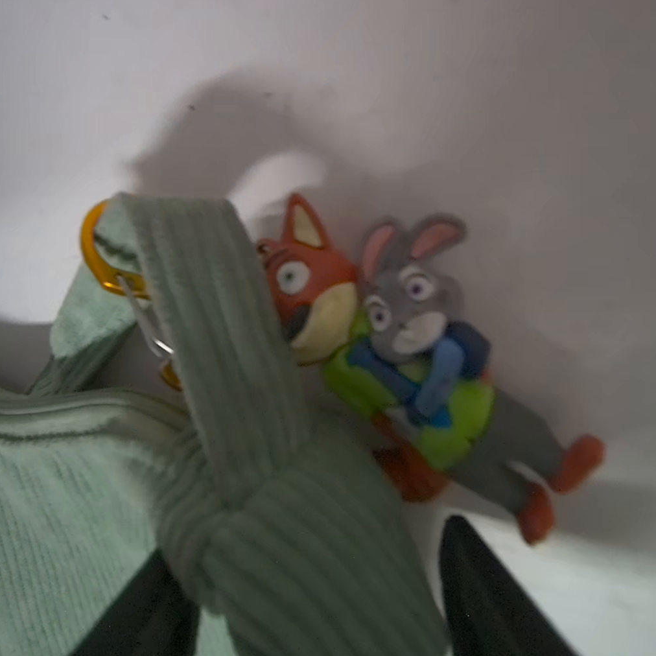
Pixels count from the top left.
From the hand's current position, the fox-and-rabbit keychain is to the right.
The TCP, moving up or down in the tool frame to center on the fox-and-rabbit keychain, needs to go 4.3 centimetres up.
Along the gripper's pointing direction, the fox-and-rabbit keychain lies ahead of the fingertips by 1.6 centimetres.
